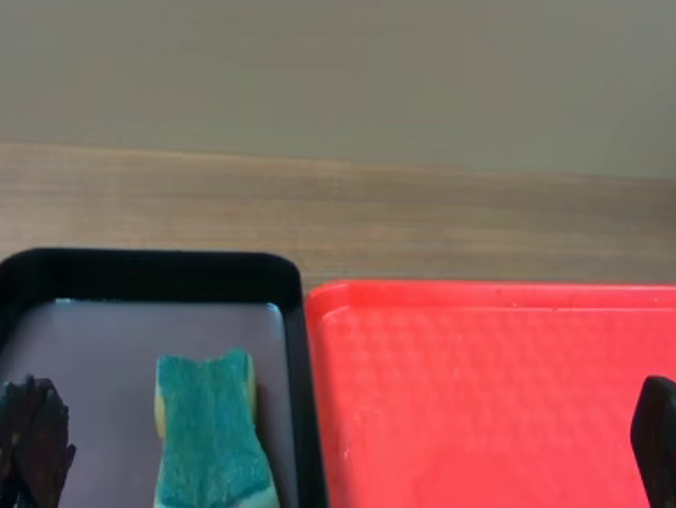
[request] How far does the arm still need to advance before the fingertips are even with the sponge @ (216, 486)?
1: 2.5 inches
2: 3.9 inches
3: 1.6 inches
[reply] 2
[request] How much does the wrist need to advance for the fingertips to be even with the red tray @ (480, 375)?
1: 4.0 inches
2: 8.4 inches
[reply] 2
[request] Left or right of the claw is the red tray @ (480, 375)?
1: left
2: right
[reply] 2
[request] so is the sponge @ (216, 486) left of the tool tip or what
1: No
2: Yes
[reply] 2
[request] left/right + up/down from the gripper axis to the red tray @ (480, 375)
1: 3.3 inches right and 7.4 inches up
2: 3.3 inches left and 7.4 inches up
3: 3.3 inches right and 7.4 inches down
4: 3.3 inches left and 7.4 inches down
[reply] 3
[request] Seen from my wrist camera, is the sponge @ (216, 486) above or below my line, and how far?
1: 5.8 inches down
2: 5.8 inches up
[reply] 1
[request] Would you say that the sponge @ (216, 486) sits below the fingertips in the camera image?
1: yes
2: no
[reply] 1
